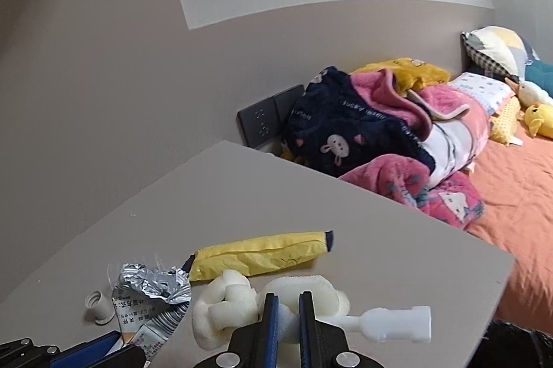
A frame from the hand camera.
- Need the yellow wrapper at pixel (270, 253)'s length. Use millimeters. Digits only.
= 135
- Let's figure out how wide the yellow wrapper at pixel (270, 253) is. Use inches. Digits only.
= 1.4
